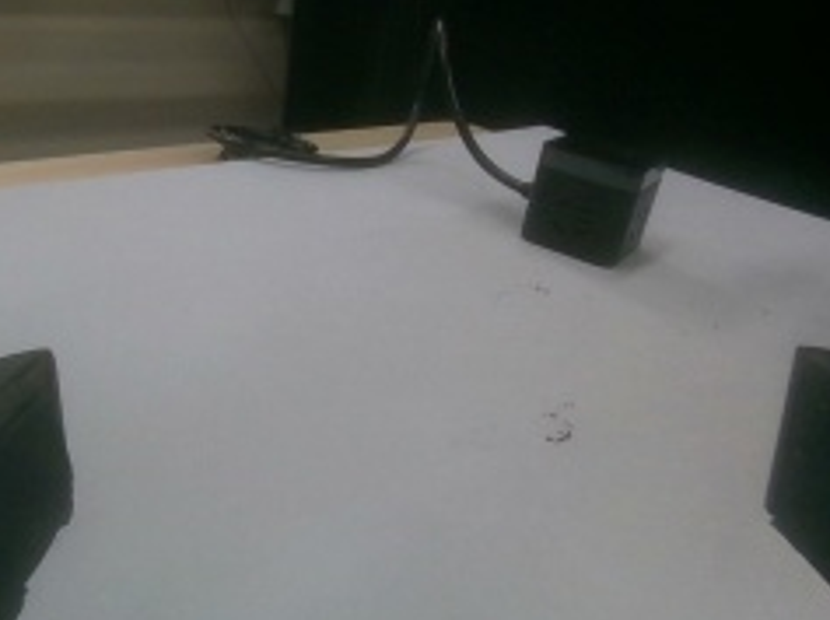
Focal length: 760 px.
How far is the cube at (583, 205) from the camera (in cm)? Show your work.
Real size ≈ 6.5 cm
Opposite edges: (529, 189), (643, 223)
Size in the image = √((643 - 529)² + (223 - 189)²) = 119 px
Depth = focal length · real size / size in the image = 760 · 6.5 / 119 = 41.5 cm
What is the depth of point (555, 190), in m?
0.423
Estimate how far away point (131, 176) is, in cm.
45.0
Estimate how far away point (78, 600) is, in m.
0.185
